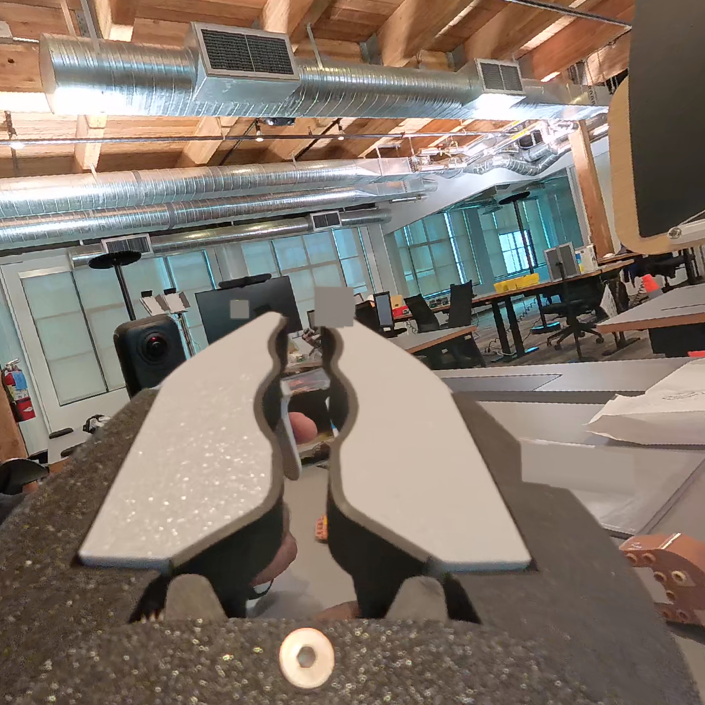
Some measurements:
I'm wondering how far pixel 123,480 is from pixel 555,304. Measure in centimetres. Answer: It comes to 524.6 cm.
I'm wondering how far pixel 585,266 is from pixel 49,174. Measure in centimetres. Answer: It comes to 561.6 cm.
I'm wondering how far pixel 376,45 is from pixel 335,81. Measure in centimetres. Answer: It comes to 129.4 cm.
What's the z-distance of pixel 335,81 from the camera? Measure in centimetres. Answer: That's 332.4 cm.
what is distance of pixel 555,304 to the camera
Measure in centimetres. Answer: Roughly 486.9 cm.
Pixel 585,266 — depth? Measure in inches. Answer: I'd estimate 174.8 in.
